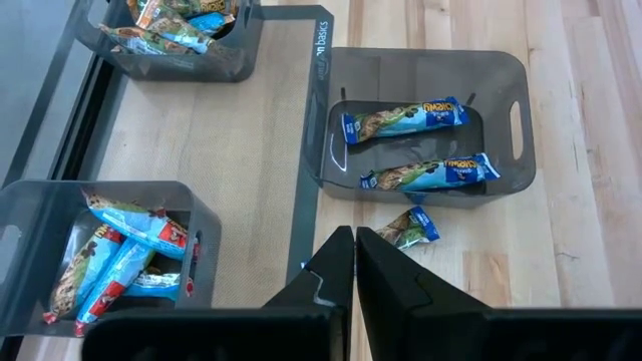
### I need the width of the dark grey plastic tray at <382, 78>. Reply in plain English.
The dark grey plastic tray at <382, 78> measures 14.7 cm across.

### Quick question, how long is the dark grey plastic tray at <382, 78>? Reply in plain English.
The actual length of the dark grey plastic tray at <382, 78> is close to 21.6 cm.

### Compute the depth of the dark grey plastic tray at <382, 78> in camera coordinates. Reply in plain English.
The distance between the lens and the dark grey plastic tray at <382, 78> is 33.8 cm.

